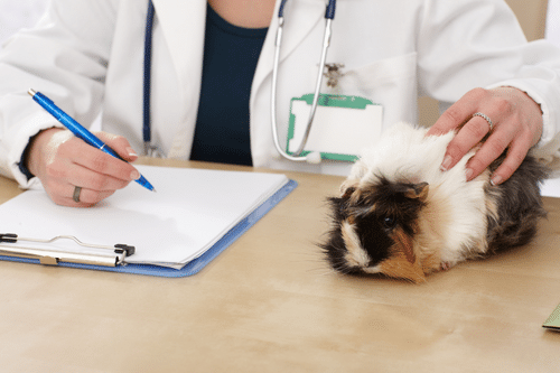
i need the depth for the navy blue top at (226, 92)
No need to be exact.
840 mm
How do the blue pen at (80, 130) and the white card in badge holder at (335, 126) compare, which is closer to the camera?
the blue pen
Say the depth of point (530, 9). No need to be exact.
948 mm
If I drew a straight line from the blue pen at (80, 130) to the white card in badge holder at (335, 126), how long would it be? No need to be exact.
271 mm
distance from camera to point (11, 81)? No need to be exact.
740 mm
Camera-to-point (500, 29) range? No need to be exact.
765 mm
